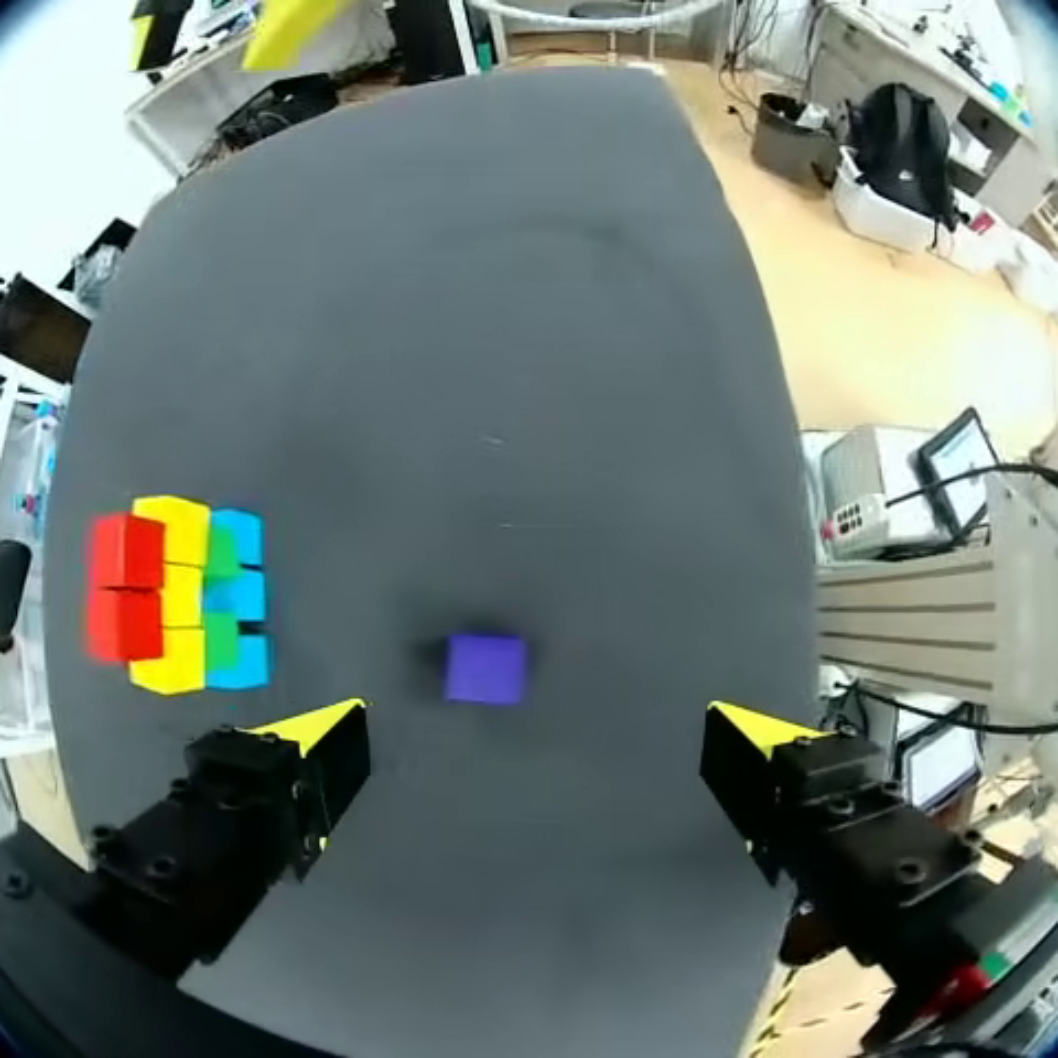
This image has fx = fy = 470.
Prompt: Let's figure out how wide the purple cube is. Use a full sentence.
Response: From the image, the width of the purple cube is estimated at 0.036 m.

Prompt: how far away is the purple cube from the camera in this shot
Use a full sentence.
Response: The z-distance from the camera to the purple cube is 0.199 m.

